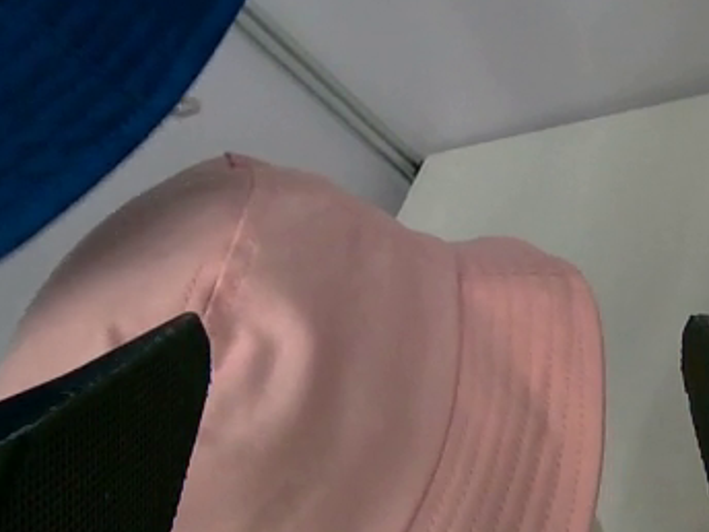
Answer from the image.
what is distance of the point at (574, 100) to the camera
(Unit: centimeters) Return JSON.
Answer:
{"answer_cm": 86.5}
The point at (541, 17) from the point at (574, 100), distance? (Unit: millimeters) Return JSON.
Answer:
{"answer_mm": 121}
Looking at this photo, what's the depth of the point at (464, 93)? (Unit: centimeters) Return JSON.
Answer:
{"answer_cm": 94.9}
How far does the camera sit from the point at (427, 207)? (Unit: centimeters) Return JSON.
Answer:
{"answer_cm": 103.7}
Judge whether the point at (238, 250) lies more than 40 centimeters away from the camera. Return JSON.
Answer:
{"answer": false}
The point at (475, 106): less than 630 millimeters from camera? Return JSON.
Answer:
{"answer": false}
